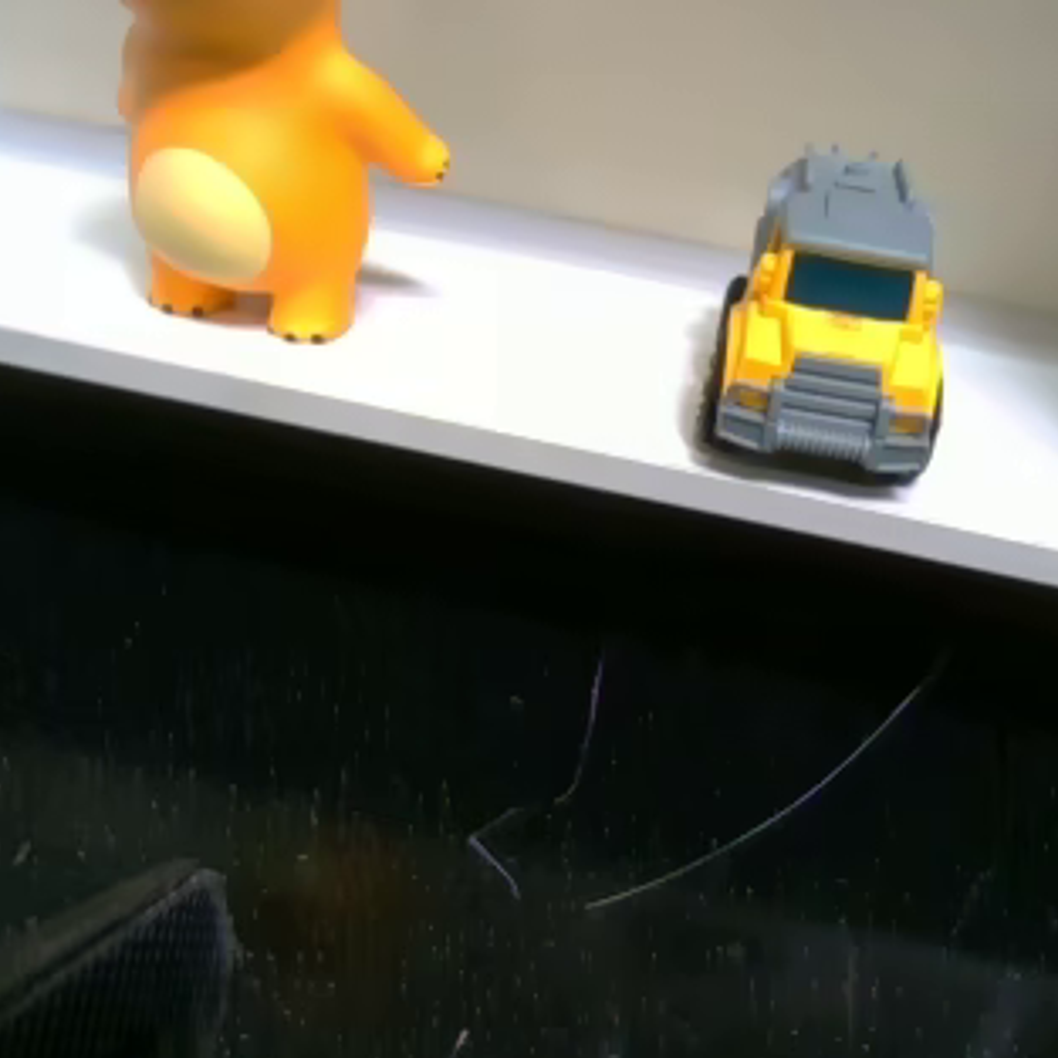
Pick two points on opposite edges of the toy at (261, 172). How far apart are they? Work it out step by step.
Real span: about 8.3 cm
Edges: (133, 172), (444, 172)
Span in pixels = 444 - 133 = 311 px
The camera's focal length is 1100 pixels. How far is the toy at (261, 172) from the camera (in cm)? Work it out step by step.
Depth = focal length * real span / span in pixels = 1100 * 8.3 / 311 = 29.4 cm
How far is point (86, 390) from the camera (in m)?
0.469
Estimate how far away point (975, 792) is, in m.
0.340
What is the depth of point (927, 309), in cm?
28.5
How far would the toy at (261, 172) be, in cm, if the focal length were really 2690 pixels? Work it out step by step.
Depth = focal length * real span / span in pixels = 2690 * 8.3 / 311 = 71.8 cm
